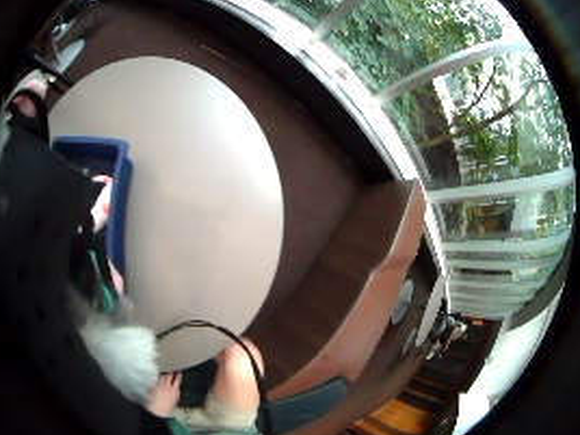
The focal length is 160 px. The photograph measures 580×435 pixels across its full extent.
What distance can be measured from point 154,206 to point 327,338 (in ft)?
2.61

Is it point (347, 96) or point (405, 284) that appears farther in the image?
point (405, 284)

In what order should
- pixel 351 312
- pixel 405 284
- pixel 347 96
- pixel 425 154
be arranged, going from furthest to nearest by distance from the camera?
pixel 405 284, pixel 425 154, pixel 347 96, pixel 351 312

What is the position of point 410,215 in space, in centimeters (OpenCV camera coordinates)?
(69.5, 0.8, 82.3)

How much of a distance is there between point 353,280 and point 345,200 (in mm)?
613

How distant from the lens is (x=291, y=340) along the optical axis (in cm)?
71.1

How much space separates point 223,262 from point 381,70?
5.037 ft

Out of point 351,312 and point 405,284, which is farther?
point 405,284

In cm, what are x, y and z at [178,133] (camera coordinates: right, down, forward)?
(-27.3, -19.9, 31.0)

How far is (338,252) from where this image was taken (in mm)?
978

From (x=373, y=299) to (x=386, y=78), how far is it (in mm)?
1479

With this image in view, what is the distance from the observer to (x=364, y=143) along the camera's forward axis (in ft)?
3.30

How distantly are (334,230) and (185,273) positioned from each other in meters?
0.97

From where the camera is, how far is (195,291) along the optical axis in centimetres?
34.5

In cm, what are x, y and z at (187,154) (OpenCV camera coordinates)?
(-24.5, -14.4, 32.6)

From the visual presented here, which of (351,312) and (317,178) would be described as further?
(317,178)

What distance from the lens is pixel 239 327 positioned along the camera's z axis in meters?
0.39

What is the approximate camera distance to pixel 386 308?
807 millimetres

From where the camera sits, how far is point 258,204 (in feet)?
1.37

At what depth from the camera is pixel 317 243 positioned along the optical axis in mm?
1065

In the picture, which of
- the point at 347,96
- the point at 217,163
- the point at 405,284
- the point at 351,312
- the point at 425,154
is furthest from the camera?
the point at 405,284

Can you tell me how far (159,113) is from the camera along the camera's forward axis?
0.28m

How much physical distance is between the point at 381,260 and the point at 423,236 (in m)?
1.21
